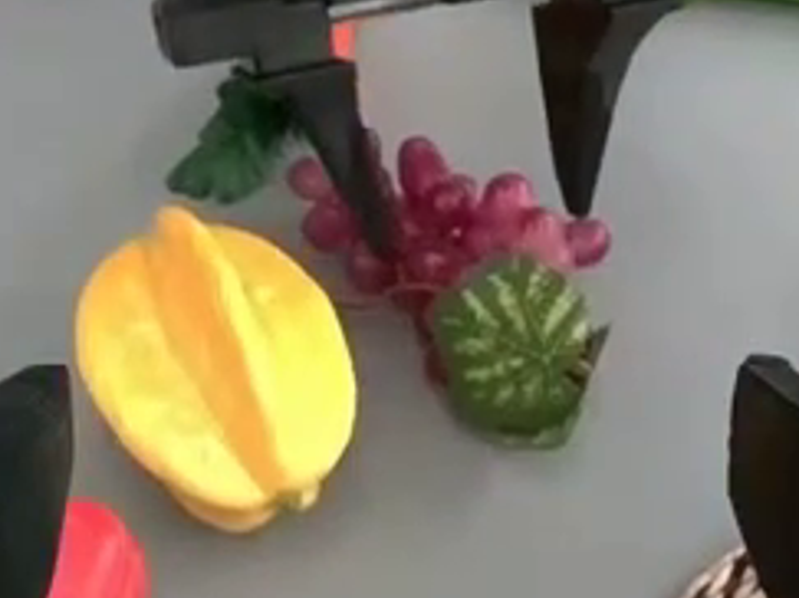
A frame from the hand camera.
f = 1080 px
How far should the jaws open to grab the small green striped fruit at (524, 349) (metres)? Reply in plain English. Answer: The true width of the small green striped fruit at (524, 349) is 0.052 m.
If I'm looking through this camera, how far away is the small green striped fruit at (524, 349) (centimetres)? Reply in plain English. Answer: The distance from the camera to the small green striped fruit at (524, 349) is 31.5 cm.
